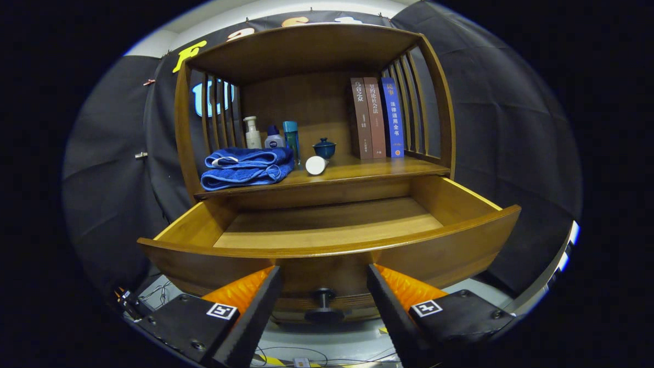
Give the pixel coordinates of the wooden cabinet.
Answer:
(315, 49)

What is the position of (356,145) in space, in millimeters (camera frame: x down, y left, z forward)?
(-131, -88, 515)

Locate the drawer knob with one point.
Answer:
(323, 304)

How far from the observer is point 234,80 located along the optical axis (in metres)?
0.456

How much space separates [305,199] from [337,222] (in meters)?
0.121

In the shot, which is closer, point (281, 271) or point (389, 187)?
point (281, 271)

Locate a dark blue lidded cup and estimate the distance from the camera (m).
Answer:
(325, 148), 0.511 m

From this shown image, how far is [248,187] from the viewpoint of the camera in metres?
0.311

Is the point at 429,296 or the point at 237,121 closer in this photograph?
the point at 429,296

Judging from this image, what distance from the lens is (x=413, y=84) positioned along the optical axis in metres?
0.379

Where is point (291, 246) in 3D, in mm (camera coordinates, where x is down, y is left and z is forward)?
(134, 66, 313)

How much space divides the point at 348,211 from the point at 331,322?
0.335 metres

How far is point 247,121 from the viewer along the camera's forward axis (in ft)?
1.538

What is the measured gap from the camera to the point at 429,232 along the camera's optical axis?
0.474 feet

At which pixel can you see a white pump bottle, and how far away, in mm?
[252,133], 483 mm

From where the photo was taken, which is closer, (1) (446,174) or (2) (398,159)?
(1) (446,174)

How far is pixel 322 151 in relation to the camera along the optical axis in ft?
1.701

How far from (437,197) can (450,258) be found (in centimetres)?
22.6

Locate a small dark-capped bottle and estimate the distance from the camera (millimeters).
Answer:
(274, 138), 506 millimeters

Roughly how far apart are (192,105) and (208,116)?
724mm

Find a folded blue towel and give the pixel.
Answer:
(246,167)

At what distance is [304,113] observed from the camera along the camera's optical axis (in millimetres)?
591

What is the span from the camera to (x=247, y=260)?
13.6cm
